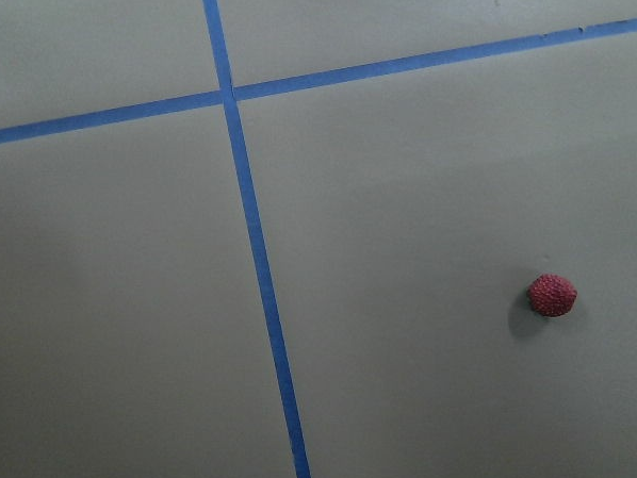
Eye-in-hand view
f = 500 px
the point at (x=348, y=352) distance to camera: 14 inches
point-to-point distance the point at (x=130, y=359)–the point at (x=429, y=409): 9 inches
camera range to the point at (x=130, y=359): 14 inches
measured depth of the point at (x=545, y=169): 14 inches
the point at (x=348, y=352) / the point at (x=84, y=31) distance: 12 inches
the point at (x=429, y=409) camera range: 14 inches
